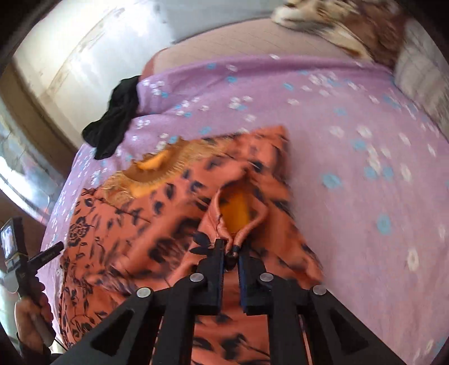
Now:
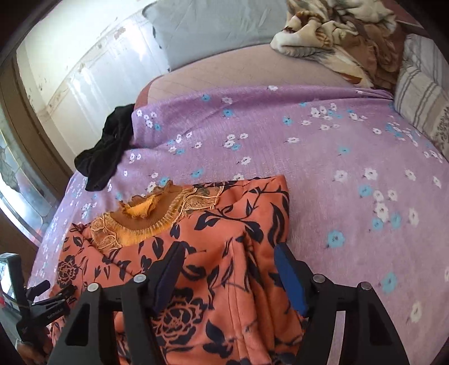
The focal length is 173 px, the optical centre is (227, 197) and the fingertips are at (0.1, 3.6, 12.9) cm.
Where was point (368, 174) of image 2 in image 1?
[363, 133]
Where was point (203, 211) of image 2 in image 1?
[212, 156]
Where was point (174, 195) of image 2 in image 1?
[184, 148]
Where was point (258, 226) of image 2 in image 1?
[261, 163]
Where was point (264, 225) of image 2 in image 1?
[267, 161]
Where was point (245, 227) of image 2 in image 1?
[250, 164]
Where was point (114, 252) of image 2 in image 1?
[126, 204]
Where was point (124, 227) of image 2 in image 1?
[135, 181]
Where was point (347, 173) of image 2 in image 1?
[343, 130]
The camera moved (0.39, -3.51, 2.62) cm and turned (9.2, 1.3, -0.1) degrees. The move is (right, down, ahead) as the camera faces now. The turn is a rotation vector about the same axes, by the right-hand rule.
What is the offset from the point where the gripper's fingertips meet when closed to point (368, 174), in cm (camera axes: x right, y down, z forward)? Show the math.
Same point in image 1: (363, 133)
Lens distortion: too large to triangulate
Estimated depth ~ 18.9 cm
Right of the camera ~ 20.6 cm
Down from the camera ~ -3.3 cm
Offset = (right, down, depth) - fingertips = (20.6, -3.3, 18.9) - (0.1, 3.6, 12.9) = (20.5, -6.9, 6.0) cm
If I closed now, would that point be between the fingertips? no
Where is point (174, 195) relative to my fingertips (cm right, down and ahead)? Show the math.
Same point in image 1: (184, 148)
Lens distortion: too large to triangulate
Estimated depth ~ 25.7 cm
Right of the camera ~ -8.2 cm
Down from the camera ~ -0.2 cm
Offset = (right, down, depth) - fingertips = (-8.2, -0.2, 25.7) - (0.1, 3.6, 12.9) = (-8.3, -3.8, 12.8) cm
If I closed now, would that point be between the fingertips? no
